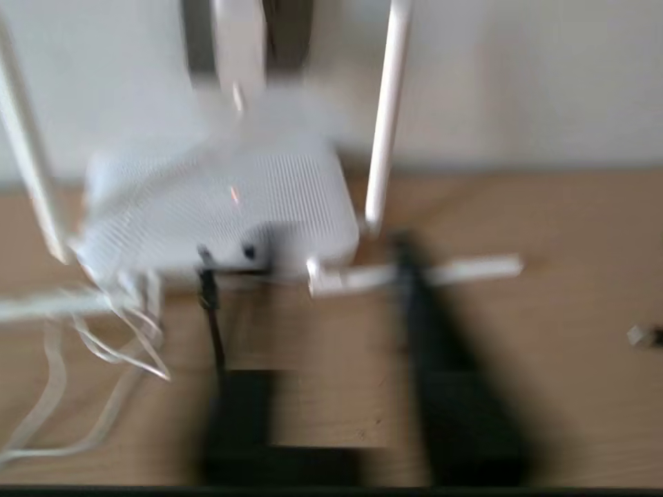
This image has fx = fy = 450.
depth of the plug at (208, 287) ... 31.0 cm
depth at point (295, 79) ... 36.1 cm
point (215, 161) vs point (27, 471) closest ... Point (27, 471)
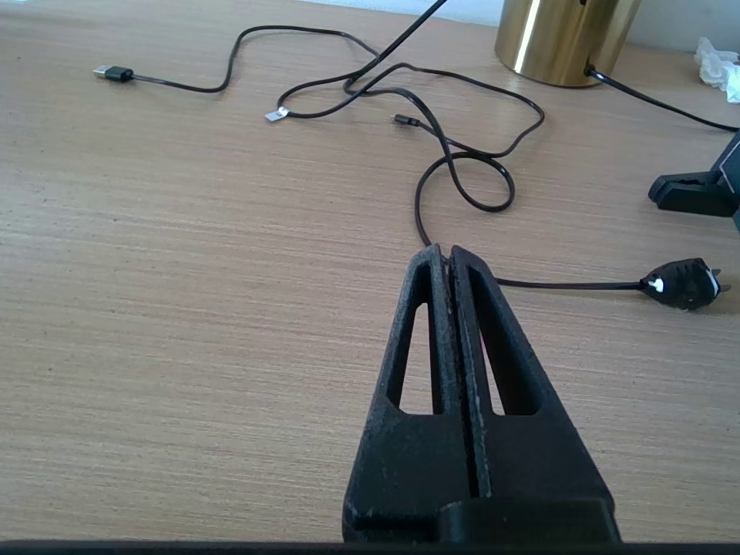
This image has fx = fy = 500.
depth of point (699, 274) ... 28.6 cm
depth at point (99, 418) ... 24.4 cm
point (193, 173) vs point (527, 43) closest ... Point (193, 173)
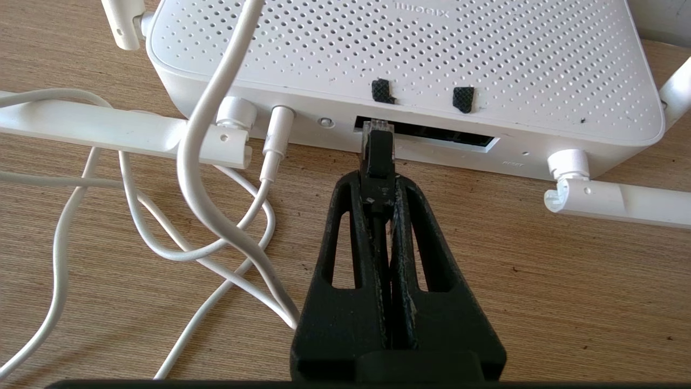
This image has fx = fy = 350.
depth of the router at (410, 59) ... 12.9 cm
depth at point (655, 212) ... 12.6 cm
